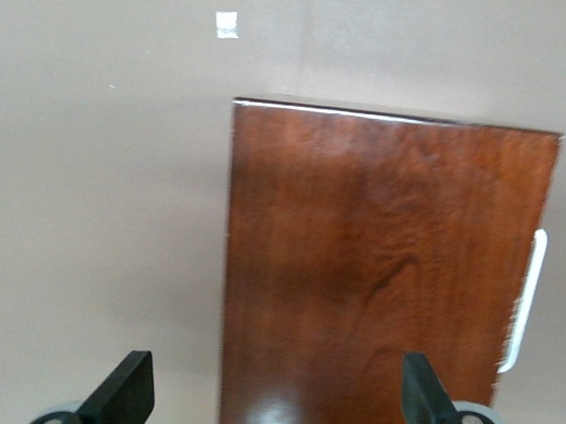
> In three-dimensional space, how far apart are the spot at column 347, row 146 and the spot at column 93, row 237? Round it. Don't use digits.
Seventeen inches
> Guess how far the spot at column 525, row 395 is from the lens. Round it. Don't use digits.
Twenty-four inches
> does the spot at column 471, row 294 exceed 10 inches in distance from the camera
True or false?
True
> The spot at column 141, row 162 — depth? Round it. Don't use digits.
Twenty-two inches
